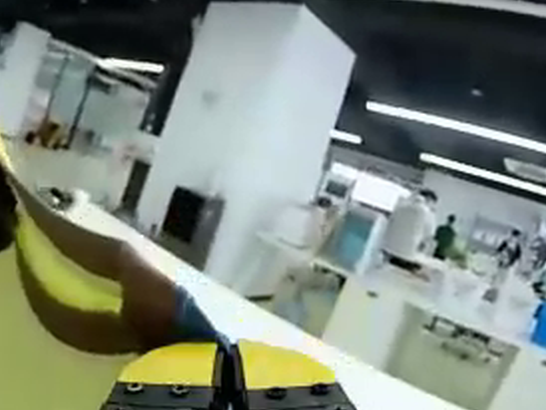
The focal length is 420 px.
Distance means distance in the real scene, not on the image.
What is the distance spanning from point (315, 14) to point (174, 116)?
1550 mm

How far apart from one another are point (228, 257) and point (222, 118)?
3.596 feet

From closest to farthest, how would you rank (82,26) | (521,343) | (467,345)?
(521,343), (467,345), (82,26)

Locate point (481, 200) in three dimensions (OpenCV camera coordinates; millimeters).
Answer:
(3229, -4, 5990)

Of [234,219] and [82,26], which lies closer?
[234,219]

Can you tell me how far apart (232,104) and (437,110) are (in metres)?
2.797

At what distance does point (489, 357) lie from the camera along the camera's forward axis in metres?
3.976

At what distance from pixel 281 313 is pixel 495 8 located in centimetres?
286.5

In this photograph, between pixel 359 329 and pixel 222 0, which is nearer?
pixel 359 329

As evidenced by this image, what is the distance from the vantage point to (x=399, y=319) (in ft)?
8.004

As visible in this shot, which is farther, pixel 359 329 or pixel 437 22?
pixel 437 22

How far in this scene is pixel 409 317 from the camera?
263.8cm

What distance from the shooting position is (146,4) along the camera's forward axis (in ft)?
13.660

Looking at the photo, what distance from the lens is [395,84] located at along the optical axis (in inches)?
176.71

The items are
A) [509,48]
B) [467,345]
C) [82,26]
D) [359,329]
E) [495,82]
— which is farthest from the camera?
[82,26]

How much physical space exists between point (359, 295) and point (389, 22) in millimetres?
2233

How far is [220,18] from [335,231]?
2.112 meters

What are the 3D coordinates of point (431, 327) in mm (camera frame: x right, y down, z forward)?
(1908, 1496, 4687)

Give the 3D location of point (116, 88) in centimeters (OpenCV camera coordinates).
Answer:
(-215.7, -159.4, 539.8)

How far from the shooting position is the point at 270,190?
11.043ft

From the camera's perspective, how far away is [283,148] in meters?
3.359

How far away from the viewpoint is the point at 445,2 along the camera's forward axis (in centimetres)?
266.3

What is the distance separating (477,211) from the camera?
19.674ft
